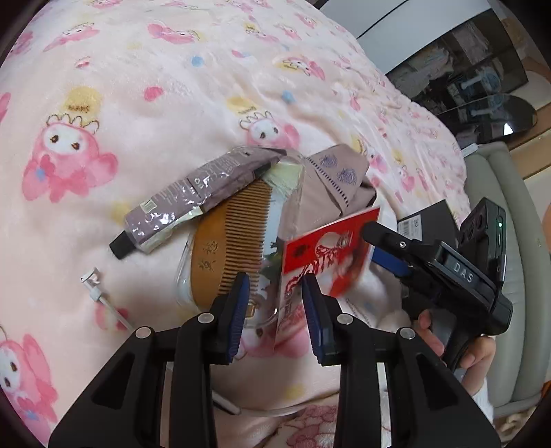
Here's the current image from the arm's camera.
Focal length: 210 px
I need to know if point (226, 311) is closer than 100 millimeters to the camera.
yes
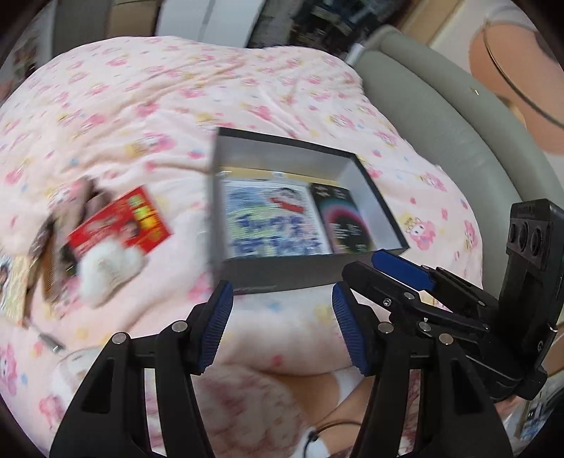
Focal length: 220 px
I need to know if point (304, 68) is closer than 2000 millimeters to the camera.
yes
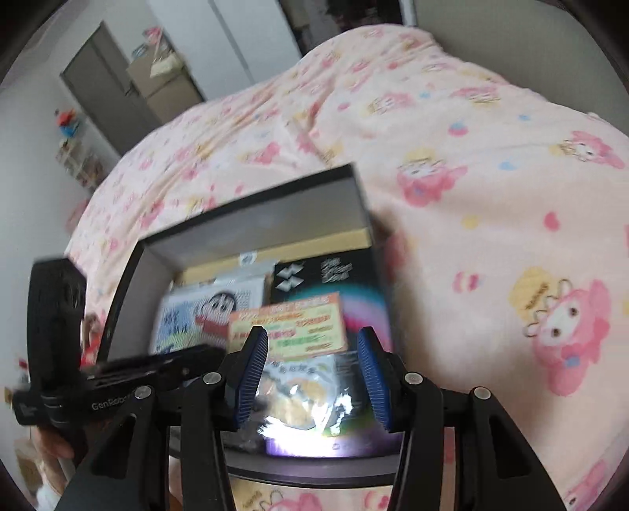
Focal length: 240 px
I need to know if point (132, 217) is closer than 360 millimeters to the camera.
no
